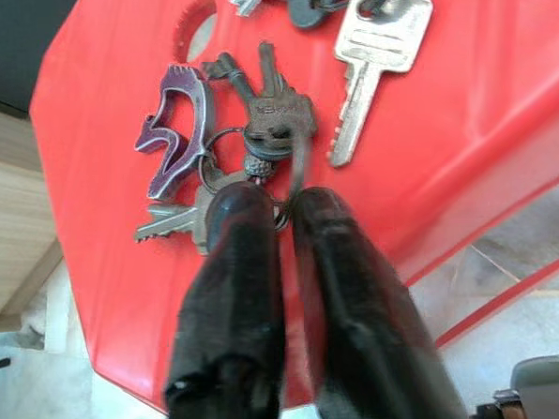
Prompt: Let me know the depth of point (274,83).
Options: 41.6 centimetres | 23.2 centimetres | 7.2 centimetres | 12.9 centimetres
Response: 12.9 centimetres

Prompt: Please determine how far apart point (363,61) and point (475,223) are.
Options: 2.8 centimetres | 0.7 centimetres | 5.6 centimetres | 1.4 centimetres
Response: 5.6 centimetres

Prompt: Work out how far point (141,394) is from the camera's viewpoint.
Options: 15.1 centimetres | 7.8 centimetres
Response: 15.1 centimetres

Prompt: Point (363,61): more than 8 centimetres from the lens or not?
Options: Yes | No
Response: Yes

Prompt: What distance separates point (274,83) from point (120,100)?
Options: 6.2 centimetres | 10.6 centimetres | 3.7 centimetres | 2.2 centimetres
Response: 10.6 centimetres

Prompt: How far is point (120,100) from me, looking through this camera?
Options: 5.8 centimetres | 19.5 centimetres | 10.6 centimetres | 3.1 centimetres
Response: 19.5 centimetres

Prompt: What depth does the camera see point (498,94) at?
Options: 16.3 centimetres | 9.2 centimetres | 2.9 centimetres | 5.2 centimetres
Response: 9.2 centimetres

